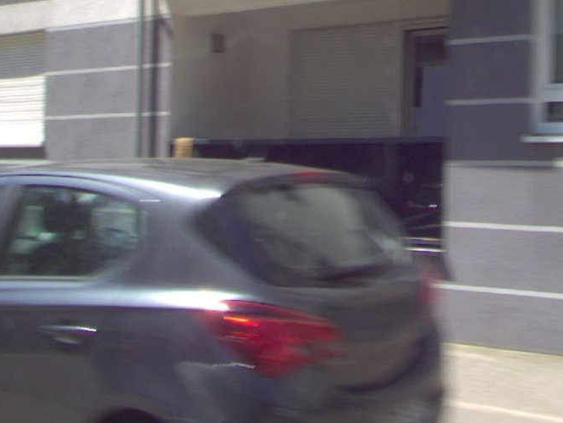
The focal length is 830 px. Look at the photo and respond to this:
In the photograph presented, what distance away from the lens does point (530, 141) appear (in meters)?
6.66

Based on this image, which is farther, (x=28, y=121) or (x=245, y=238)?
(x=28, y=121)

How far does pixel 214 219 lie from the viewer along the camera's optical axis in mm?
3020

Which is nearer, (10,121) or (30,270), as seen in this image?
(30,270)

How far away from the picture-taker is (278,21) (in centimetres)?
971

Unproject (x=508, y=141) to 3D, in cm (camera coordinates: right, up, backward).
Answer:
(188, 56, -677)

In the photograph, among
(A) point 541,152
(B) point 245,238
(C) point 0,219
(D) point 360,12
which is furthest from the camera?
(D) point 360,12

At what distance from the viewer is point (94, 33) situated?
31.0ft

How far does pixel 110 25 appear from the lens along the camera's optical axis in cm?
928

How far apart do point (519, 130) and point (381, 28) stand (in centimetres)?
288

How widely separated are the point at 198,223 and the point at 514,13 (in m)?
4.54

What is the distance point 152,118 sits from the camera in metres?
8.97

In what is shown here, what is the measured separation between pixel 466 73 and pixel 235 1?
2.64 meters

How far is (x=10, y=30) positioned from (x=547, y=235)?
7.02m

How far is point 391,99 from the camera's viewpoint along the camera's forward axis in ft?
29.9

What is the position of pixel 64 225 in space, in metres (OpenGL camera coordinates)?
(-0.93, -0.05, -3.65)

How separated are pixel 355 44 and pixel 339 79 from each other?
42 cm

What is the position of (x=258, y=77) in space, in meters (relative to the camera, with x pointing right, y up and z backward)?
(-0.27, 1.55, -9.92)

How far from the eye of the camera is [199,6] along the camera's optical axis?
28.2ft

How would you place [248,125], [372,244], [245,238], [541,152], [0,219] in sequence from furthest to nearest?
1. [248,125]
2. [541,152]
3. [372,244]
4. [0,219]
5. [245,238]

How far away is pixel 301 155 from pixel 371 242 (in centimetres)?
413

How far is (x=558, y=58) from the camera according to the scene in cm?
681

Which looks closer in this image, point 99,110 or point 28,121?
point 99,110
